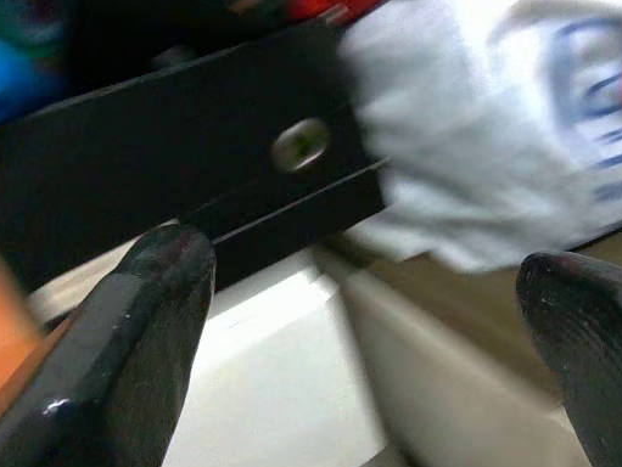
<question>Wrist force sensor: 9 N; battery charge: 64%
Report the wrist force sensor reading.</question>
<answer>9 N</answer>
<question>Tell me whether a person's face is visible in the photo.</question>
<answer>No, there isn't one.</answer>
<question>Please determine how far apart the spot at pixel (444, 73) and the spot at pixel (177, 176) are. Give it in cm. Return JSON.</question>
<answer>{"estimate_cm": 19.3}</answer>
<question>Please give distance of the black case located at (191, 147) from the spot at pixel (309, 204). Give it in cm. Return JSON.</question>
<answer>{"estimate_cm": 7.2}</answer>
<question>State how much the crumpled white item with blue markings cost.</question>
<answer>The photo can't tell me what it cost.</answer>
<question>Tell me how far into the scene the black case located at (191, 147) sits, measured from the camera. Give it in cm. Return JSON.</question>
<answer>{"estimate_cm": 24.4}</answer>
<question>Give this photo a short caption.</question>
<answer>Blurry close-up of cluttered items between gripper fingers</answer>
